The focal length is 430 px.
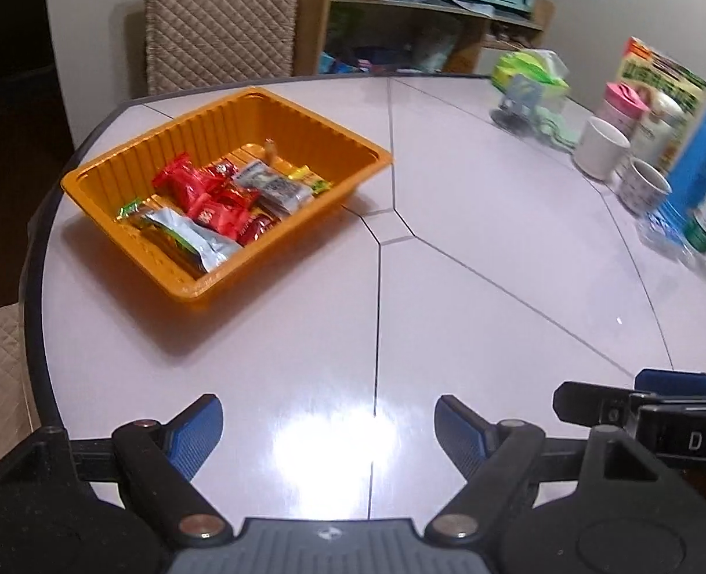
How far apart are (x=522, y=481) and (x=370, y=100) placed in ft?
2.246

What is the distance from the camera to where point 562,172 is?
646 mm

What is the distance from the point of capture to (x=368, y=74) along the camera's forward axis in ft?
2.412

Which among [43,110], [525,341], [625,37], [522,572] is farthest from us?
[43,110]

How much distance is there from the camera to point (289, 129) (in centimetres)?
48.7

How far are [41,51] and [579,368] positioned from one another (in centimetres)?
306.0

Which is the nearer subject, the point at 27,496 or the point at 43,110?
the point at 27,496

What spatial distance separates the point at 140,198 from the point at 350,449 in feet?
1.090

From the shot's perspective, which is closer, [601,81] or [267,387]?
[267,387]

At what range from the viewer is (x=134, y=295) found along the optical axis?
1.175 feet

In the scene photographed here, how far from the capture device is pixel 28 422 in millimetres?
532

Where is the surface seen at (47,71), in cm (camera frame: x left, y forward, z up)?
(192.1, 199.2, 139.9)

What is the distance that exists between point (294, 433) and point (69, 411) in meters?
0.183

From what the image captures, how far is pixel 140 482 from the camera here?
6.8cm

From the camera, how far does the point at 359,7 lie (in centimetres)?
137.5

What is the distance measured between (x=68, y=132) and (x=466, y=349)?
2055 mm

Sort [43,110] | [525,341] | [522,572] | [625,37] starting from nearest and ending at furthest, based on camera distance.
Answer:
[522,572], [525,341], [625,37], [43,110]

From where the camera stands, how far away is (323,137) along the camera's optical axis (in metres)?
0.468

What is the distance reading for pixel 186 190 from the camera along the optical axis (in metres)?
0.417

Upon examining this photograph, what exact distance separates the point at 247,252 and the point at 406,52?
149.3cm

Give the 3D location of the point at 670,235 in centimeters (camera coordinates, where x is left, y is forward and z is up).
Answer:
(-51.4, 55.6, 8.6)

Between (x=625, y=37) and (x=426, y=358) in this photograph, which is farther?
(x=625, y=37)

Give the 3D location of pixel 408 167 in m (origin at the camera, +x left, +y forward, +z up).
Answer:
(-0.073, 0.555, 0.158)
